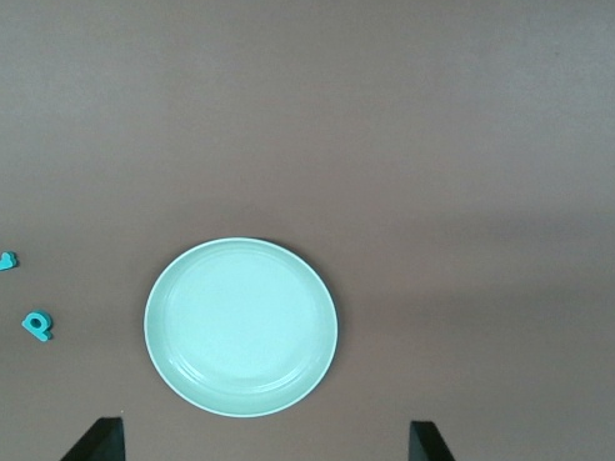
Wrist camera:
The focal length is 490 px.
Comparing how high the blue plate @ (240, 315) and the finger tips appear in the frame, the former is higher.
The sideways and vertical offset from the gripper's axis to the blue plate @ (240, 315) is 0.05m left and 0.04m down.
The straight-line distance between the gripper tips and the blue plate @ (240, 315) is 0.36m.
